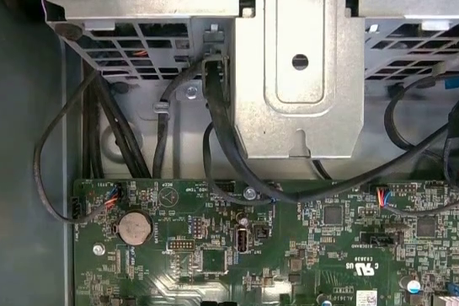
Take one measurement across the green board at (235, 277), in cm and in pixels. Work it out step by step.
Physical size ≈ 23.4 cm
Endpoints: (74, 270), (445, 288)
Apparent size = √((445 − 74)² + (288 − 270)²) = 371 px
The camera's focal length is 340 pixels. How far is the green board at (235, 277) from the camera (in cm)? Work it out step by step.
Distance = focal length × physical size ÷ apparent size = 340 × 23.4 ÷ 371 = 21.4 cm
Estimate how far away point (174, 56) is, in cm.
16.9
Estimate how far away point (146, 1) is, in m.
0.126
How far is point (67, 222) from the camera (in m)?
0.188
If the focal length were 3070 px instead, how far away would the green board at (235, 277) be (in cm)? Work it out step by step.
Distance = focal length × physical size ÷ apparent size = 3070 × 23.4 ÷ 371 = 193.6 cm
